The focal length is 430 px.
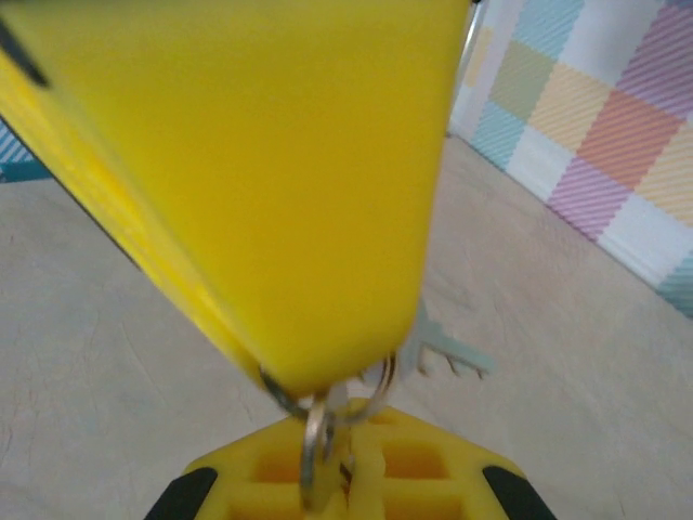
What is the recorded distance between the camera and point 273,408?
1.027 feet

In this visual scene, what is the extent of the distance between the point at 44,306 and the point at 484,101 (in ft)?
2.08

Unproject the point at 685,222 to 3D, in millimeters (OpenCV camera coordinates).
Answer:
(373, -42, 456)

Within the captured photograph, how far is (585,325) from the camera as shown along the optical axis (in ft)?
1.41

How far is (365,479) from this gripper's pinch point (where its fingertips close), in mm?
33

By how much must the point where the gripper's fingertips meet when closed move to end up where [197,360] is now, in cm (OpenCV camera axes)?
(-11.4, 4.2, 24.0)

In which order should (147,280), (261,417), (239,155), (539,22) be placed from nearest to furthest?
(239,155) < (261,417) < (147,280) < (539,22)

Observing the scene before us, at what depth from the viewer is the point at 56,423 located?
0.28 m

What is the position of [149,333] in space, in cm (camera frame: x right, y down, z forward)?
(-15.6, 5.8, 34.4)

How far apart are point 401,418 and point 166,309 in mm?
327

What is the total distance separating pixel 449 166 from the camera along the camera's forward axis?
25.19 inches

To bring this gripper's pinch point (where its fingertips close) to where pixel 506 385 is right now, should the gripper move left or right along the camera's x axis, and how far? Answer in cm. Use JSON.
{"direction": "right", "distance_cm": 13.9}

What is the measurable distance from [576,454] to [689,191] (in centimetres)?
31.7

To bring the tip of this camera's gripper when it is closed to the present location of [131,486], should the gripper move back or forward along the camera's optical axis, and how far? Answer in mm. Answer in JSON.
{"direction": "forward", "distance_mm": 168}

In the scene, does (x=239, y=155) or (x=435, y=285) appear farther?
(x=435, y=285)

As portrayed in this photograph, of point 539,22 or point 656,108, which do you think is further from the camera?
point 539,22

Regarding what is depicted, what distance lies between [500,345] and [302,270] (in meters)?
0.40

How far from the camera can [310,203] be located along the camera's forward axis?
3.4 cm

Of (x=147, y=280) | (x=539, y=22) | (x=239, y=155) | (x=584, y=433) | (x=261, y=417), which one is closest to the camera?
(x=239, y=155)

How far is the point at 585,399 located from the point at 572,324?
8.8 centimetres

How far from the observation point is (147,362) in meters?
0.33

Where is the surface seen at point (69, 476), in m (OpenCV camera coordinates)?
(-0.168, 0.132, 0.260)

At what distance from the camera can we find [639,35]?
461 mm

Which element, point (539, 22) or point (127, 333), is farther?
point (539, 22)

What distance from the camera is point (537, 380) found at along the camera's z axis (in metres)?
0.37

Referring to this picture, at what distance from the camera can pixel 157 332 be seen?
0.35 meters
